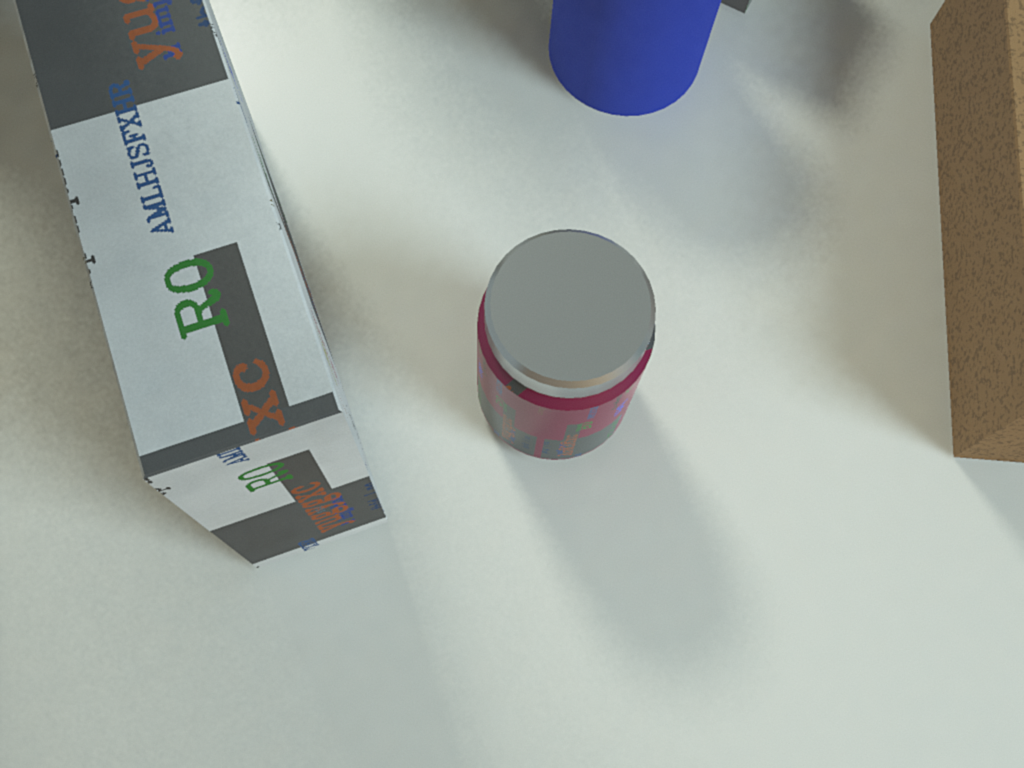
Point x=651, y=211 lies at a distance from the box at x=197, y=276 of about 0.252 metres.
The vector from point x=369, y=689 to the jar at x=563, y=342 has a length of 0.166 metres.
Measured from the camera, the closer of the box at x=197, y=276 and the jar at x=563, y=342 is the box.
The camera depth at point x=942, y=752 is 0.434 metres.
Weighing point x=270, y=285 against point x=300, y=230 for camera distance, the nearer is point x=270, y=285.
